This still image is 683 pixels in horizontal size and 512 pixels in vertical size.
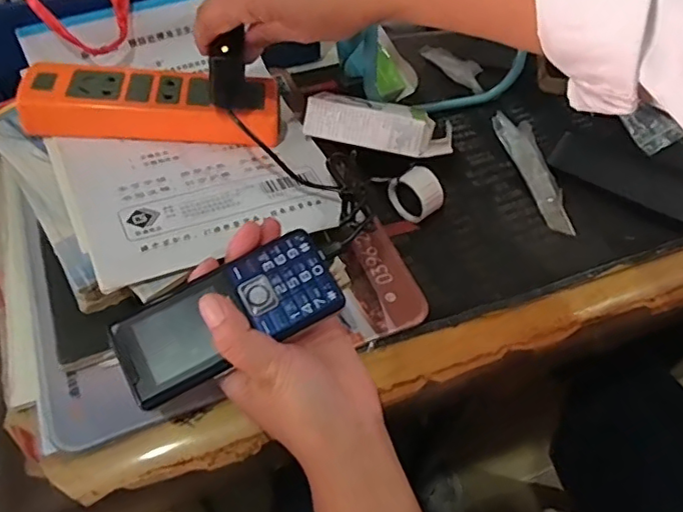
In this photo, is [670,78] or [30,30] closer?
[670,78]

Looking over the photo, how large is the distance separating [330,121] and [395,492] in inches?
10.21

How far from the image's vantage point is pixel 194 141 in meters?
0.42

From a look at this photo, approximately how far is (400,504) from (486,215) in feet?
0.75

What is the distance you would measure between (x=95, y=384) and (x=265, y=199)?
16.0 cm

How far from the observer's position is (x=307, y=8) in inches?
13.40

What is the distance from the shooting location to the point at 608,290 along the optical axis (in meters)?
0.41

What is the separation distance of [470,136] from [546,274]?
148 mm

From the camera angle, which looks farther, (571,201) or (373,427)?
(571,201)

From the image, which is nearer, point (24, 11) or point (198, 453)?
point (198, 453)

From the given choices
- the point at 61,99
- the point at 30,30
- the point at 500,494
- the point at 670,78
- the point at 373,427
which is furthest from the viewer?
the point at 500,494

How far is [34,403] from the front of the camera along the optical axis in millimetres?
351

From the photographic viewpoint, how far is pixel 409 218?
44.6cm

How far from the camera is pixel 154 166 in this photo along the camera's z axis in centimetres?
40.2

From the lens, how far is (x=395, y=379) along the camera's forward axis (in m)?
0.38

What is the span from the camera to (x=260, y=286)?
333 millimetres

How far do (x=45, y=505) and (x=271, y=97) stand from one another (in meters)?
0.30

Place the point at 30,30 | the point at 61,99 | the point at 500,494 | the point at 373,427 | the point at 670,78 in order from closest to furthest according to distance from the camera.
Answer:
the point at 670,78, the point at 373,427, the point at 61,99, the point at 30,30, the point at 500,494

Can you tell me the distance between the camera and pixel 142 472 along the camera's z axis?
33.9 cm

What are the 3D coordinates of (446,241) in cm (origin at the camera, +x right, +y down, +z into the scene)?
(8.0, -1.1, 44.3)

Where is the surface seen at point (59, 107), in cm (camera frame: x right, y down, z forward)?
(-19.4, -10.2, 39.5)

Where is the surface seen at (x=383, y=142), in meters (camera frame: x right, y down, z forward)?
(0.031, -0.085, 0.428)

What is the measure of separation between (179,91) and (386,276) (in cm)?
20.2
